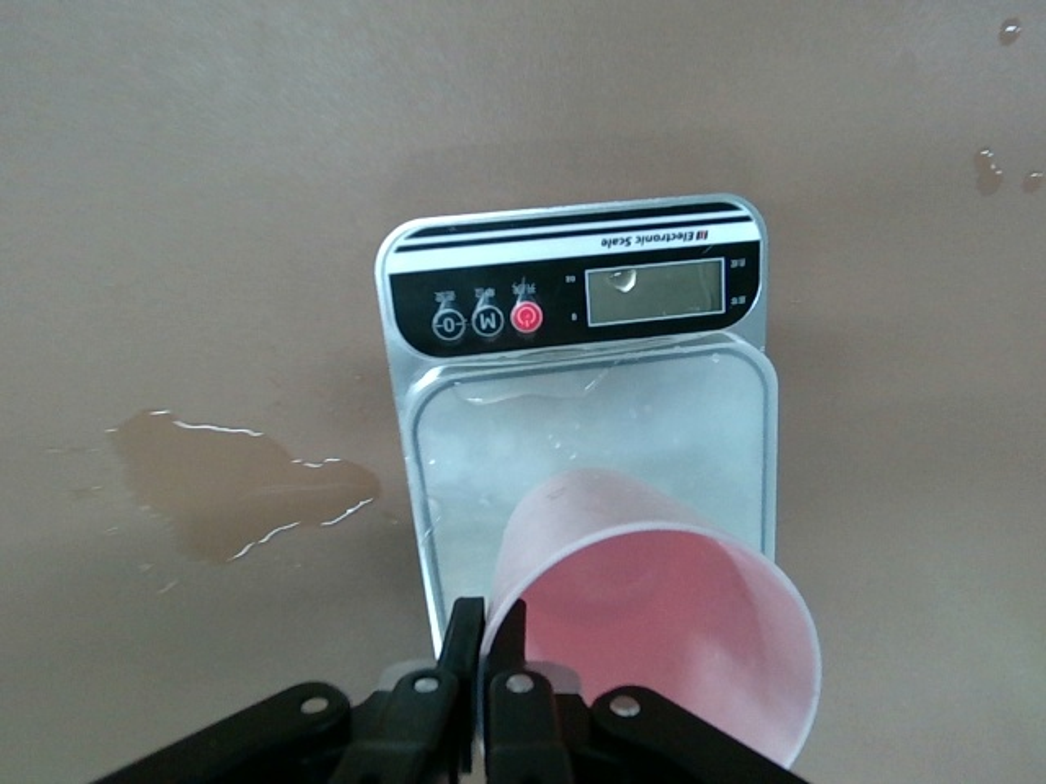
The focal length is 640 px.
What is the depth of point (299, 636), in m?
0.29
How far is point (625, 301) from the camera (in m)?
0.24
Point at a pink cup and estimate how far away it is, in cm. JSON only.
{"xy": [662, 611], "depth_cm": 21.4}
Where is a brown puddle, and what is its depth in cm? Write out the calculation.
Location: (237, 487)
Opposite edges: (124, 473), (341, 520)
Apparent span = √((341 - 124)² + (520 - 473)²) = 222 px
Real span ≈ 8.9 cm
Depth = focal length · real span / apparent span = 640 · 8.9 / 222 = 25.7 cm
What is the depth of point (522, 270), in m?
0.23
